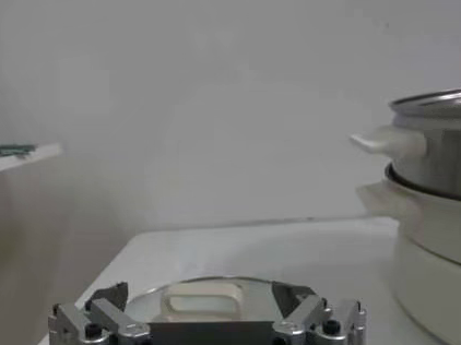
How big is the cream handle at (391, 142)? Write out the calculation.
True size ≈ 6.3 cm
Edge pixels: (359, 135), (426, 150)
Size in pixels = sqrt((426 - 359)^2 + (150 - 135)^2) = 69 px
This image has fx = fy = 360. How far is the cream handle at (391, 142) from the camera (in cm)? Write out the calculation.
Distance from the camera = focal length * true size / size in pixels = 360 * 6.3 / 69 = 32.9 cm
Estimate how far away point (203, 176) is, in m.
0.708
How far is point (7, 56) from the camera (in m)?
0.724
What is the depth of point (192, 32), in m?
0.638
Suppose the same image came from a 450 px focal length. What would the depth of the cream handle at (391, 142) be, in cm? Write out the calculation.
Distance from the camera = focal length * true size / size in pixels = 450 * 6.3 / 69 = 41.1 cm
